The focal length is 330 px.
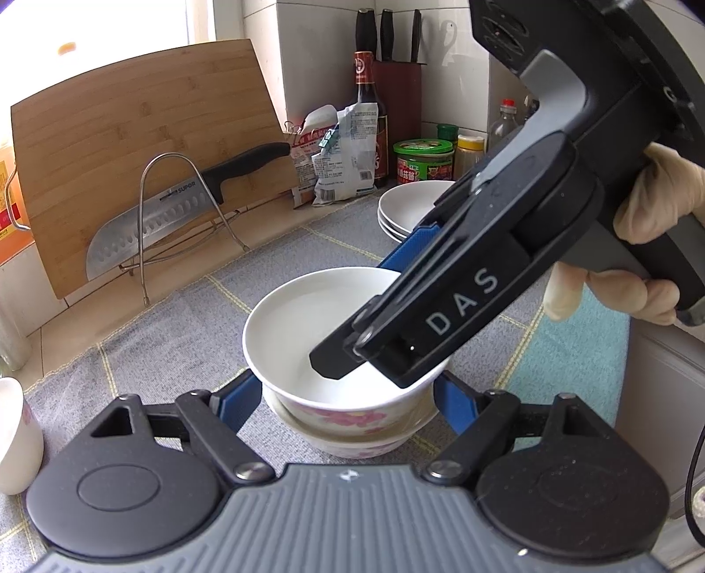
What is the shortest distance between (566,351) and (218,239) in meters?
0.439

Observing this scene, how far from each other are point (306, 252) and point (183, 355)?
0.619ft

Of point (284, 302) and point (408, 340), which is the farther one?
point (284, 302)

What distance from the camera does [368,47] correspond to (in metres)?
0.470

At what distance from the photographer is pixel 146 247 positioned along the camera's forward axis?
314 millimetres

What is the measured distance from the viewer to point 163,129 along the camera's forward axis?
1.014 feet

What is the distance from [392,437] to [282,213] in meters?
0.413

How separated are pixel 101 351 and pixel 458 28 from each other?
0.720m

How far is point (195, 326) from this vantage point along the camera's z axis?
290 mm

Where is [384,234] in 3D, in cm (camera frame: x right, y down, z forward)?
(4.5, -7.8, 41.2)

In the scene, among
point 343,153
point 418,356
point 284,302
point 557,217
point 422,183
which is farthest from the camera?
point 343,153

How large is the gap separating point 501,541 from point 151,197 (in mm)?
393

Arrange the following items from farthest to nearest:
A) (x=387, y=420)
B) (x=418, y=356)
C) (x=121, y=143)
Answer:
1. (x=121, y=143)
2. (x=387, y=420)
3. (x=418, y=356)

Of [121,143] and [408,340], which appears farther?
[121,143]

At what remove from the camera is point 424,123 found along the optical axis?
582 mm

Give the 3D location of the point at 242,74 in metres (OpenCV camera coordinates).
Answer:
(-0.148, -0.306, 0.363)

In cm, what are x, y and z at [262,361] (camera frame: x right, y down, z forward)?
(-4.3, 3.2, 15.7)

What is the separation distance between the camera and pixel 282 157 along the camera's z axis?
1.349 ft

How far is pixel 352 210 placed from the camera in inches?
18.63

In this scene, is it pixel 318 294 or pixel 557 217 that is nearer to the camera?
pixel 557 217

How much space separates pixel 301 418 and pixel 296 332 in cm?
6.3

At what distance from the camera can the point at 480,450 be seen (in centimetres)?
6.5

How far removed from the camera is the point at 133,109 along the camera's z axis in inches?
10.96
